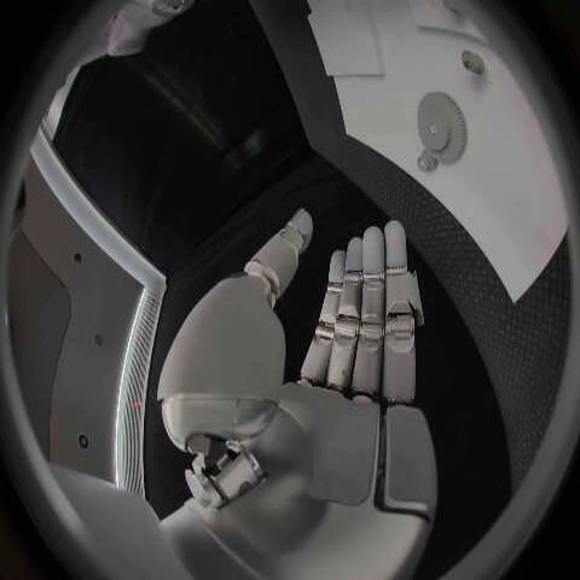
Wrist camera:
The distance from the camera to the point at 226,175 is 1.12 m.
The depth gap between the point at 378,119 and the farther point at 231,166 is 0.90 m.
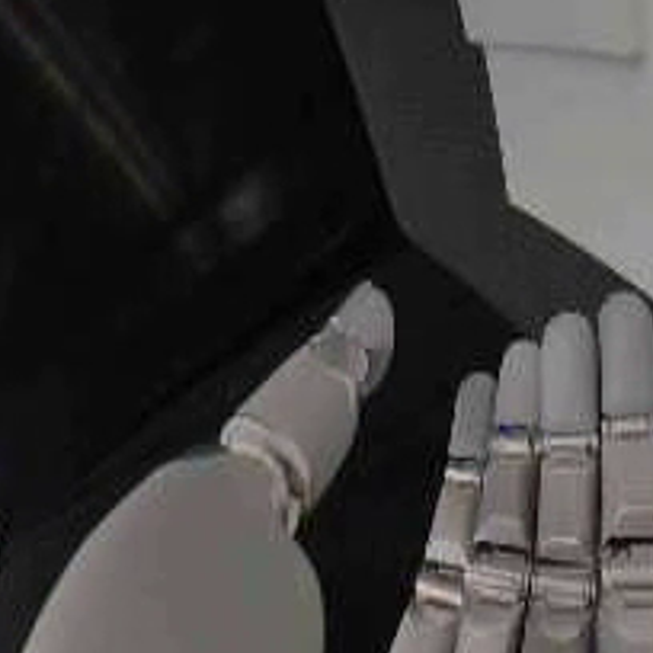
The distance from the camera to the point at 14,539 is 1.52 m.
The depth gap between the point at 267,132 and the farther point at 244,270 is 0.18 m.
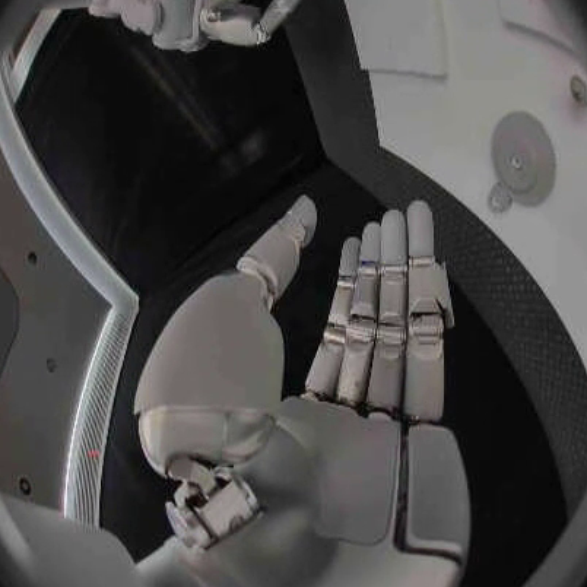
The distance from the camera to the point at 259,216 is 1.37 m.
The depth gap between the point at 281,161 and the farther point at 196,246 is 0.27 m.
